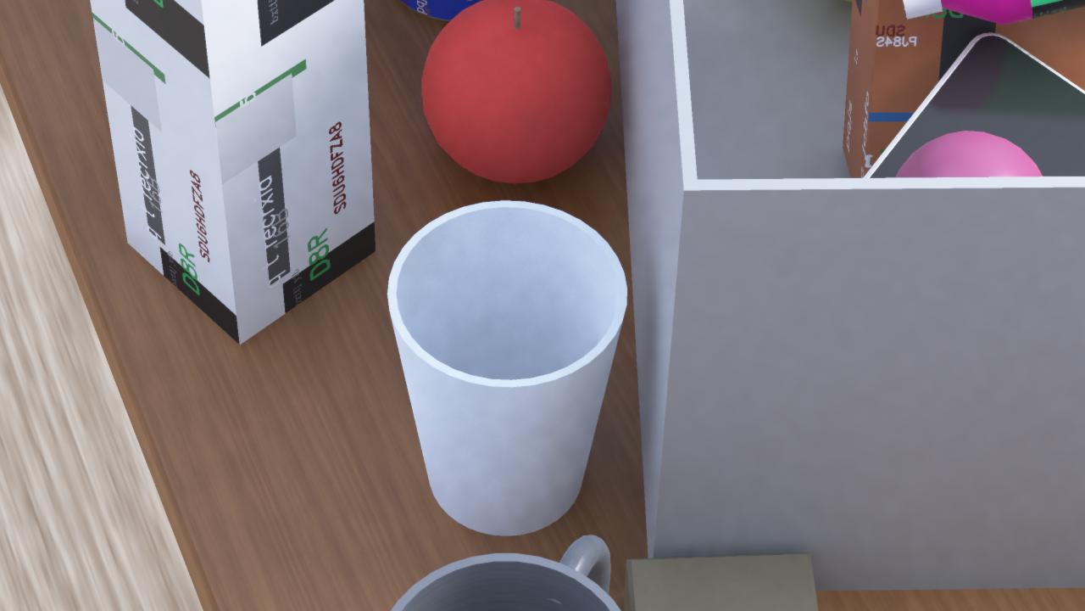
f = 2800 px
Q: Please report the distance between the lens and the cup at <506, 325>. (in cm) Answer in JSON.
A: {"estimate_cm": 102}
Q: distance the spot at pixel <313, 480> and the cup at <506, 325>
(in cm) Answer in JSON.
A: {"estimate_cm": 9}
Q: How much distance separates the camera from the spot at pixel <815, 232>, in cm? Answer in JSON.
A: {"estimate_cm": 85}
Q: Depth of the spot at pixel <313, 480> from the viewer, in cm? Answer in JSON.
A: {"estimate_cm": 104}
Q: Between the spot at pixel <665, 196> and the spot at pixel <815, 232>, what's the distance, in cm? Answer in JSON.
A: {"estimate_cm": 7}
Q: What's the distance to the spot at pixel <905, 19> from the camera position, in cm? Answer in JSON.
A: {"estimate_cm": 105}
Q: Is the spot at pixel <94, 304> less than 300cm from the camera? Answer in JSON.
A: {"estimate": true}
